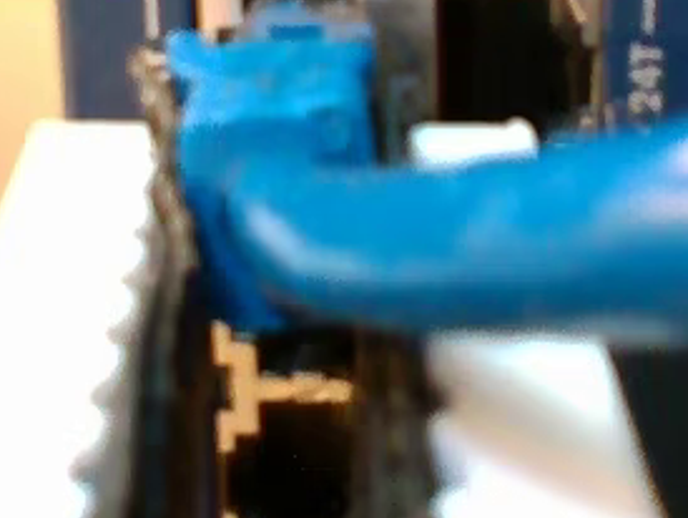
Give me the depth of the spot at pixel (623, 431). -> Maybe 7.6 centimeters.
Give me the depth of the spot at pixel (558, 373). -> Maybe 8.1 centimeters.
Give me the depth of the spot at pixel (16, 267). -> Maybe 8.8 centimeters.
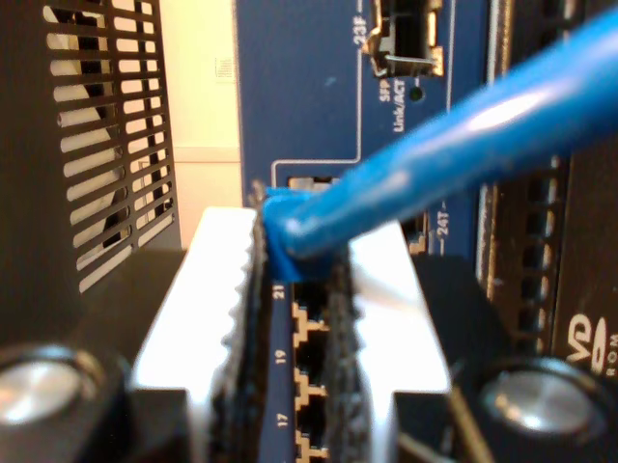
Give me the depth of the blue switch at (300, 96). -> Maybe 11.1 centimeters.
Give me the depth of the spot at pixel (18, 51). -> Maybe 30.8 centimeters.
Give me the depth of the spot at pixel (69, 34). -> Maybe 35.5 centimeters.
